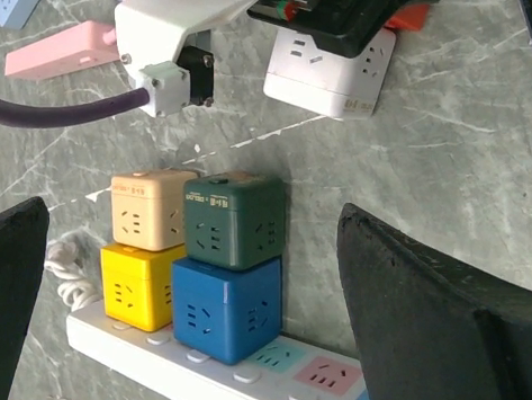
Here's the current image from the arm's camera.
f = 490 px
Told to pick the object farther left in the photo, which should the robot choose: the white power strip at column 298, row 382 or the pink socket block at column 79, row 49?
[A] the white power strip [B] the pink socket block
B
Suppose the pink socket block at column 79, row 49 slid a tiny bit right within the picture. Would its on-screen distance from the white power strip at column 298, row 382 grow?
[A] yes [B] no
B
